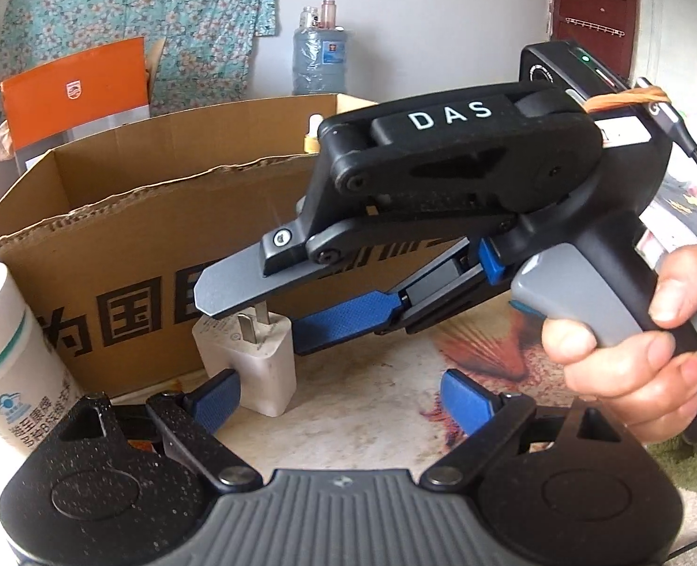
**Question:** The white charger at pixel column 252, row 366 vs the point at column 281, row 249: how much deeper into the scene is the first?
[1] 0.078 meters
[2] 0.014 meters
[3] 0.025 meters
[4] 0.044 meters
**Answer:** 4

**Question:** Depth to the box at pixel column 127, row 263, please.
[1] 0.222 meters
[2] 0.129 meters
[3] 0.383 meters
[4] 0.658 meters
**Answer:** 2

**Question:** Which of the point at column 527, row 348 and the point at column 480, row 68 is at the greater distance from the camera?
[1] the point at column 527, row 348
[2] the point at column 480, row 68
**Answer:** 2

